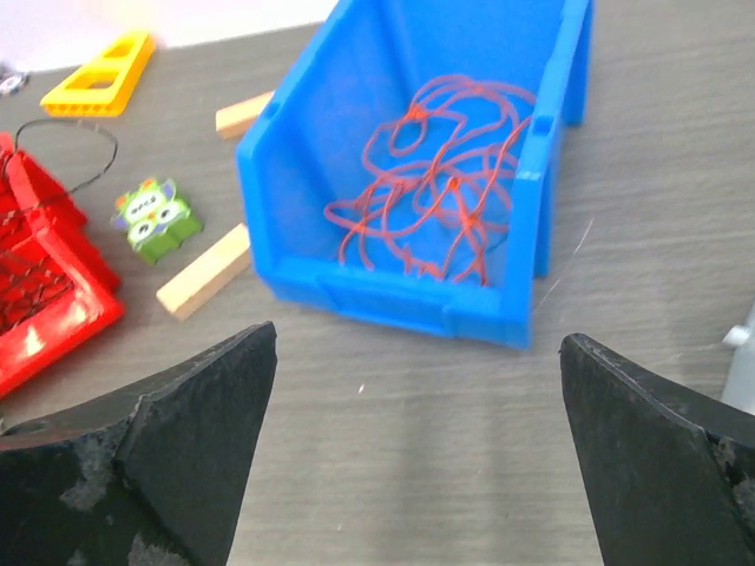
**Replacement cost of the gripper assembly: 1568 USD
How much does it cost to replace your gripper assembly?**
Replacing the gripper assembly costs 1568 USD.

**right shift needed to reach the blue bin at (394, 301)?**
No.

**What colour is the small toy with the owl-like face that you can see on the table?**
The toy with the owl-like face is mostly green.

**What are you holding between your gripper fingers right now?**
Nothing, the gripper is empty

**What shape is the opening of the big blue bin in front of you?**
Roughly rectangular

